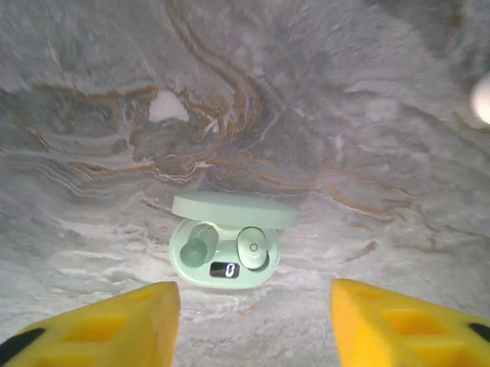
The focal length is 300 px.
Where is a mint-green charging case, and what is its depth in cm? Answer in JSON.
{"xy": [226, 260], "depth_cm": 15.8}
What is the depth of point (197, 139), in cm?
17.2
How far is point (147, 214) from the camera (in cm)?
16.8
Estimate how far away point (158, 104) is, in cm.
16.7
